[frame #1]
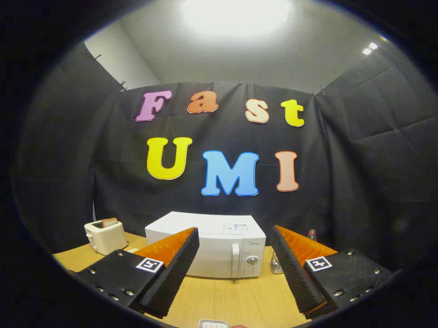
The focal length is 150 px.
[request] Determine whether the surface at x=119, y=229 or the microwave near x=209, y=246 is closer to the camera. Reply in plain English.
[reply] Pretty sure it's the microwave near x=209, y=246.
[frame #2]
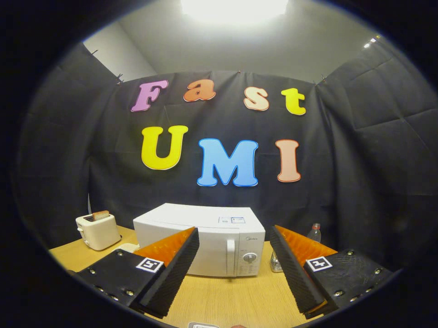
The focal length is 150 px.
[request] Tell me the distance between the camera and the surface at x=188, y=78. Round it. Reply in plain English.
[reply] Its depth is about 93 cm.
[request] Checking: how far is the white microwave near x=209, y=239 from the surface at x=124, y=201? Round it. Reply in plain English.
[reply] ~73 cm
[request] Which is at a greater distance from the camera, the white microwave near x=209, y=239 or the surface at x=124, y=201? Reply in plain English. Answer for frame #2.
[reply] The surface at x=124, y=201.
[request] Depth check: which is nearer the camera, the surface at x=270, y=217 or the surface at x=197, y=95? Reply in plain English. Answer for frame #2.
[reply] The surface at x=270, y=217 is closest.
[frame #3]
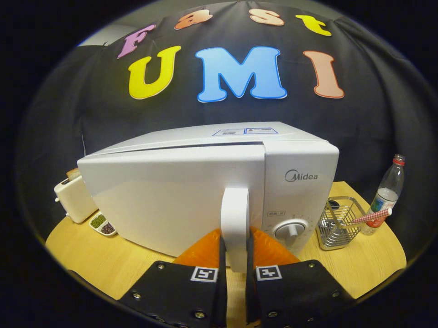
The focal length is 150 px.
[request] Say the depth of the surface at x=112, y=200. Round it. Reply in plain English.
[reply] Roughly 18 cm from the viewpoint.
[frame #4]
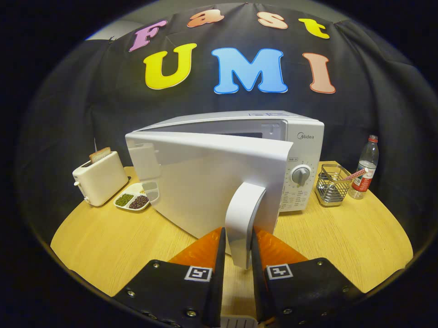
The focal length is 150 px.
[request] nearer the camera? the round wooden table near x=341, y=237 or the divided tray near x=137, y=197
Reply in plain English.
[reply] The round wooden table is closer to the camera.
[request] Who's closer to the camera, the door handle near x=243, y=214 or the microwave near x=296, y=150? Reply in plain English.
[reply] It's the door handle.
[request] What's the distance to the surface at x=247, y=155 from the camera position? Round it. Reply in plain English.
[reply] Looks like 11 cm.
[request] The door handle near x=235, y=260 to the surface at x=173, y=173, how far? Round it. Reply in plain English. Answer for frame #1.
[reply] That's roughly 66 cm.
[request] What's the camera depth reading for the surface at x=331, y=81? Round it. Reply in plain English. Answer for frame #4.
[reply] Approximately 47 cm.
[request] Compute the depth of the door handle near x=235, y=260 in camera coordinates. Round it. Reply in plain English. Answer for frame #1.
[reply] 36 cm, roughly.
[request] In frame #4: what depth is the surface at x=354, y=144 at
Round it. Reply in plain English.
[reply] Looks like 56 cm.
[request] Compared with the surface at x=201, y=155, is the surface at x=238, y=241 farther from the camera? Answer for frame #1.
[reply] No.
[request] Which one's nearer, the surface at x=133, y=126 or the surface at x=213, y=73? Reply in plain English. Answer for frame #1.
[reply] It's the surface at x=133, y=126.
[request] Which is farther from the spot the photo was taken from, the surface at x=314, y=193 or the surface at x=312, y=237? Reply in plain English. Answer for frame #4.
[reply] The surface at x=314, y=193 lies farther out.
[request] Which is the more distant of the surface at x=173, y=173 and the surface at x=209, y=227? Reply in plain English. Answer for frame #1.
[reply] The surface at x=173, y=173.
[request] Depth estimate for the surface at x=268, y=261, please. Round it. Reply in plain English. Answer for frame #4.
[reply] Close to 7 cm.
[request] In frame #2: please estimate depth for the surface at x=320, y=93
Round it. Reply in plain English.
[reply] The surface at x=320, y=93 sits about 85 cm away.
